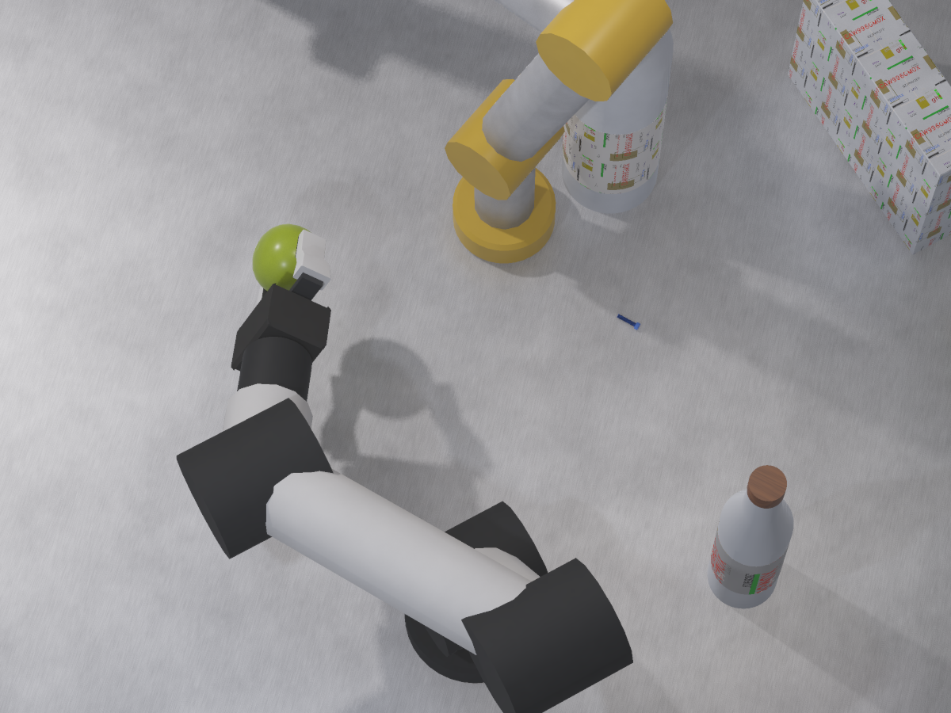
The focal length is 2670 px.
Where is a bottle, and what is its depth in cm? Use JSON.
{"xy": [751, 540], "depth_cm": 213.8}
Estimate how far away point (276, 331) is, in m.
2.173
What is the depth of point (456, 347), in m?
2.375
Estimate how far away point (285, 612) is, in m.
2.281
